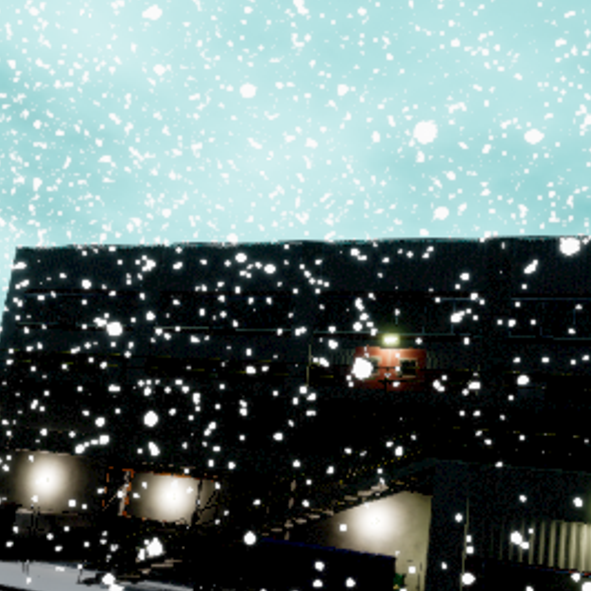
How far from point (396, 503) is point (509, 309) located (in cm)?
876

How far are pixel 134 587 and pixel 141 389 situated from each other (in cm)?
1082

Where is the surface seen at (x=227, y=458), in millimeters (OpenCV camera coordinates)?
(-2796, 6821, 28569)

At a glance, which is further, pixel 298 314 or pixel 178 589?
pixel 298 314

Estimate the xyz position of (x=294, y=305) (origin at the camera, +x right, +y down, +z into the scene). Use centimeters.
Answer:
(-6, 62, 3158)

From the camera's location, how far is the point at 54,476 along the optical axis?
32.7 metres

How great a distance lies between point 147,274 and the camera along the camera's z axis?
3442cm

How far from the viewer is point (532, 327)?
91.1 ft

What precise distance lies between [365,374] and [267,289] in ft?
90.7

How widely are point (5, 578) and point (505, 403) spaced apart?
16830mm

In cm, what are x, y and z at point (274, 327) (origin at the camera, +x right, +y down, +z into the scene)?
(-94, 159, 3154)

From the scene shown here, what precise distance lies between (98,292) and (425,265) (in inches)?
631

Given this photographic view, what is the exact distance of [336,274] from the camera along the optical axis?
31260mm

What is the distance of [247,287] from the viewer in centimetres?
3256

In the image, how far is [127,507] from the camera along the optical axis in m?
30.8

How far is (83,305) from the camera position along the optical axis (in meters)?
35.5

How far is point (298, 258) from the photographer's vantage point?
32161mm

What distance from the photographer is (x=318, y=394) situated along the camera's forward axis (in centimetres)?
2619

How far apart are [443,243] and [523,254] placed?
324 cm
